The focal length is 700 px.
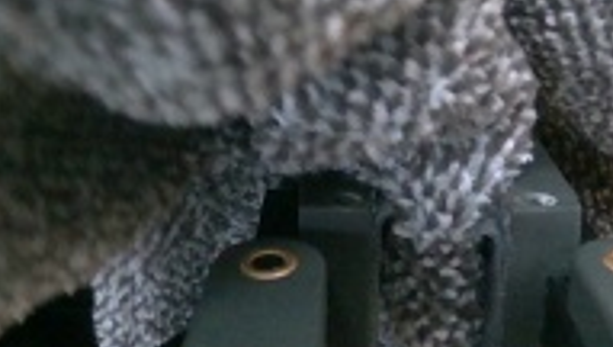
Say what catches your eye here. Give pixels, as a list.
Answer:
- grey towel (203, 1)

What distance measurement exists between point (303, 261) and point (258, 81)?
0.020m

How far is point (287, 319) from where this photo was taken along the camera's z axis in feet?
0.211

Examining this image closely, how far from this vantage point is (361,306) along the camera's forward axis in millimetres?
78

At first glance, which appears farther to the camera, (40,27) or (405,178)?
(405,178)

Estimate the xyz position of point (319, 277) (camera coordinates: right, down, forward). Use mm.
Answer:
(1, 10, 70)

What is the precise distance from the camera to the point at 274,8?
60 millimetres

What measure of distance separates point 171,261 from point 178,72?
3.9cm

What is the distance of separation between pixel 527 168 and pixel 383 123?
0.019 metres

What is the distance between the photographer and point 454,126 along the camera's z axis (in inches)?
2.99

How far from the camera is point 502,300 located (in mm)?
77

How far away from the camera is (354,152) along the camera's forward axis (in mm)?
78

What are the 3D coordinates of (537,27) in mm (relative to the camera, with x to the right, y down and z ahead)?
(27, -17, 80)

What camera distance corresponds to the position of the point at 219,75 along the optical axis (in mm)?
62

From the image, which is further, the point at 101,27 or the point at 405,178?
the point at 405,178

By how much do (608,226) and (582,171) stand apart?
0.011m

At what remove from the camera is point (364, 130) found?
2.98 inches
